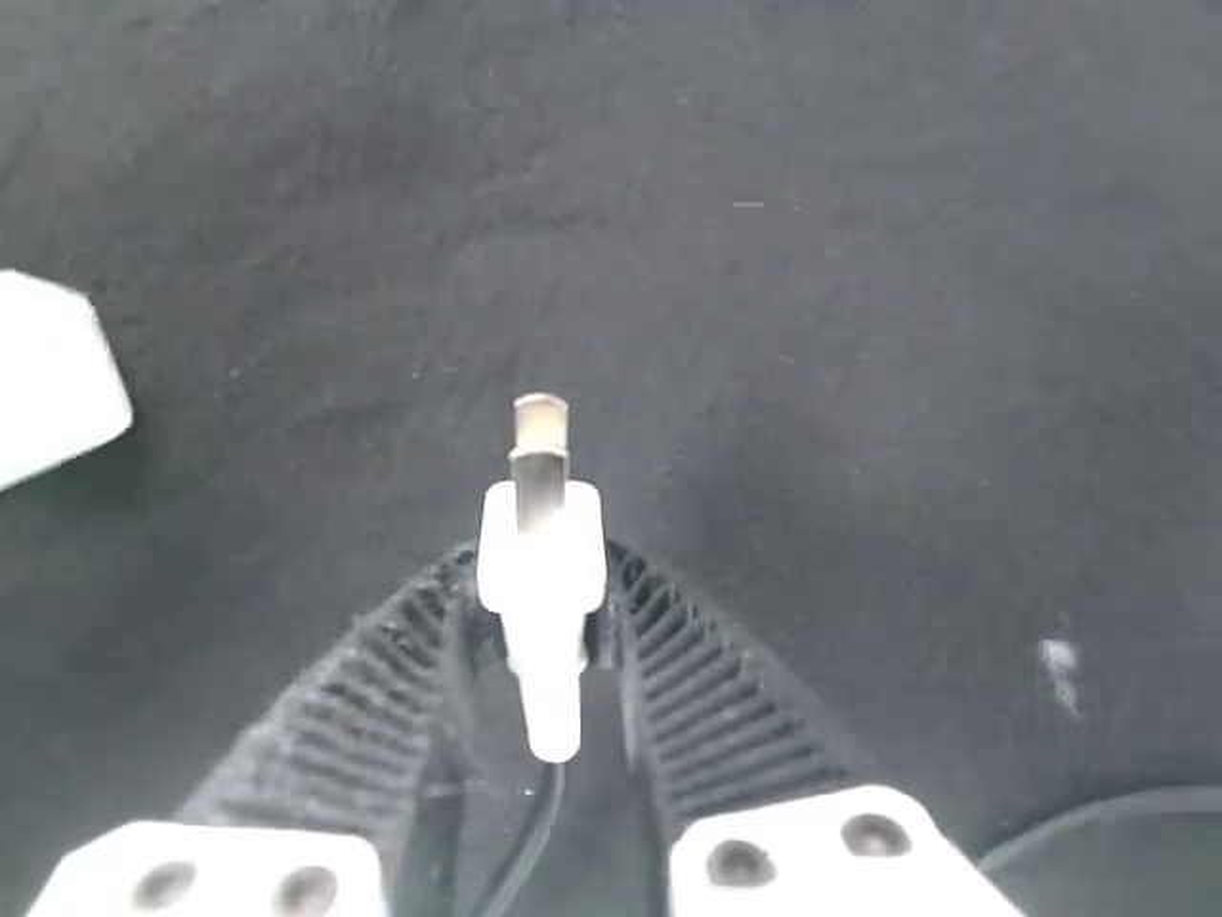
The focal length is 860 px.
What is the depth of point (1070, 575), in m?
0.176
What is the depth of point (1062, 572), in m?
0.176
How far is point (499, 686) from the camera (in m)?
0.171
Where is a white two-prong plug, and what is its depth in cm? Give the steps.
Pixel: (541, 545)
Endpoints: (478, 578), (606, 578)
Size in the image = 606 - 478 = 128 px
Real size ~ 1.7 cm
Distance from the camera = focal length * real size / size in the image = 860 * 1.7 / 128 = 11.4 cm
